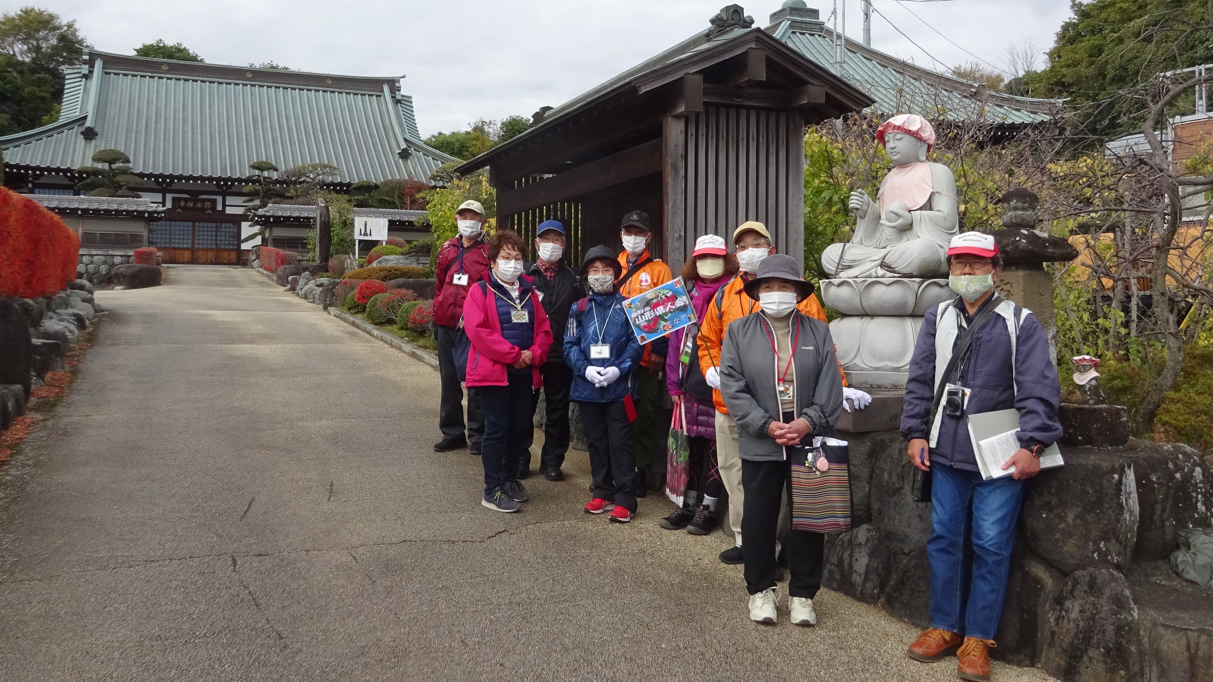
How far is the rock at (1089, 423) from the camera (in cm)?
401.6
